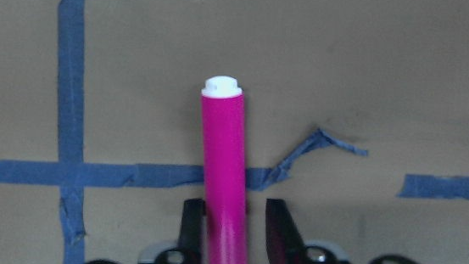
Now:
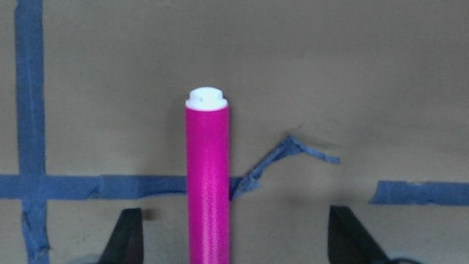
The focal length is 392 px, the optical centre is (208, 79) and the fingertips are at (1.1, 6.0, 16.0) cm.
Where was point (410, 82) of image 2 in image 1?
[438, 78]
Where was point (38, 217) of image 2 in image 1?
[75, 204]
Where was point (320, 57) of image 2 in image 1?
[348, 52]
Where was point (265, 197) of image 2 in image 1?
[293, 188]
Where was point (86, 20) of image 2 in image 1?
[126, 15]
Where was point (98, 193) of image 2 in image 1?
[133, 182]
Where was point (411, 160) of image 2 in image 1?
[439, 154]
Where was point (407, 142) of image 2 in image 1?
[435, 136]
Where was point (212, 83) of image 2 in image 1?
[242, 75]
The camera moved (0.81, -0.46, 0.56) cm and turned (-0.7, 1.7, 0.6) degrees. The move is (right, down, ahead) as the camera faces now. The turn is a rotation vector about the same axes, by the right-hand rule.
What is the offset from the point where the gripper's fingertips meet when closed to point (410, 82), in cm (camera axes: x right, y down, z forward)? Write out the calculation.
Match in image 1: (438, 78)
Lens distortion: small
Corrected for the turn = (438, 78) rotated by (0.7, -1.7, -0.6) degrees = (423, 71)
Parallax in x = 423 - 410 = 13 px
Pixels from centre = 423 - 208 = 215 px
Depth = (focal length * move right - pixels from centre * move ahead) / parallax = (392 * 0.81 - 215 * 0.56) / 13 = (317.52 - 120.4) / 13 = 197.12 / 13 = 15.2 cm
Right of the camera = (x - centre x) * depth / focal length = (410 - 208) * 15.2 / 392 = 7.8 cm
Down from the camera = (y - centre y) * depth / focal length = (82 - 79) * 15.2 / 392 = 0.1 cm
Offset = (right, down, depth) - fingertips = (7.8, 0.1, 15.2) - (1.1, 6.0, 16.0) = (6.7, -5.9, -0.8) cm
Is that point where the fingertips would close? no
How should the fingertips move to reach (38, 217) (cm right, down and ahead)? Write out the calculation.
Match in image 1: (75, 204)
Lens distortion: small
Corrected for the turn = (75, 204) rotated by (0.7, -1.7, -0.6) degrees = (64, 201)
Parallax in x = 64 - 38 = 26 px
Pixels from centre = 64 - 208 = -144 px
Depth = (focal length * move right - pixels from centre * move ahead) / parallax = (392 * 0.81 - (-144) * 0.56) / 26 = (317.52 - (-80.64)) / 26 = 398.16 / 26 = 15.3 cm
Right of the camera = (x - centre x) * depth / focal length = (38 - 208) * 15.3 / 392 = -6.6 cm
Down from the camera = (y - centre y) * depth / focal length = (217 - 79) * 15.3 / 392 = 5.4 cm
Offset = (right, down, depth) - fingertips = (-6.6, 5.4, 15.3) - (1.1, 6.0, 16.0) = (-7.7, -0.6, -0.7) cm
Is that point where the fingertips would close? no
